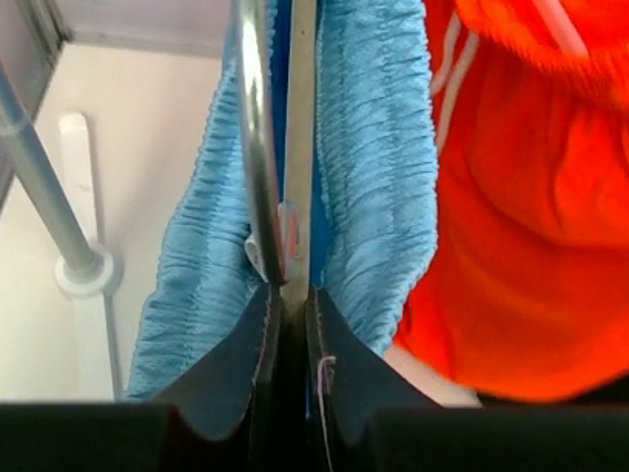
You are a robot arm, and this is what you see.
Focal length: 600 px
What's the difference between how far the spot at pixel x=39, y=124 is and how far the spot at pixel x=253, y=178 is from the camera? Report lengths in cm. Digits only. 52.9
What's the depth of the spot at pixel x=114, y=97 in this frame? Report lengths in cm. Digits only. 67.8
is the spot at pixel x=491, y=193 further away than 60cm from cam no
